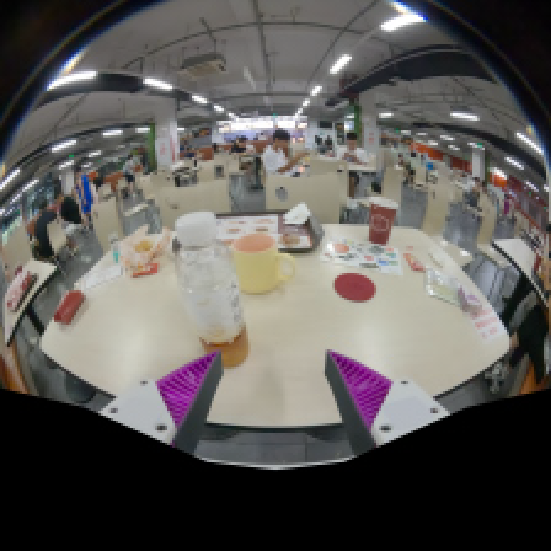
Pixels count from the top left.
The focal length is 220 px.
Operator: Starting above the bottle near (205, 271), does the gripper need to move left in the image to reach the tall red paper cup near (382, 210)?
Options: yes | no
Robot: no
Operator: Putting the bottle near (205, 271) and the tall red paper cup near (382, 210) in a lunchbox without changing their sideways order in the image, on which side does the bottle near (205, 271) end up: right or left?
Options: left | right
Robot: left
Operator: If a background remover erased everything farther away than the nearer of the tall red paper cup near (382, 210) and the bottle near (205, 271), would the tall red paper cup near (382, 210) be erased?
Options: yes | no
Robot: yes
Operator: When painting this scene from back to front, would the tall red paper cup near (382, 210) be painted after the bottle near (205, 271)?
Options: yes | no
Robot: no
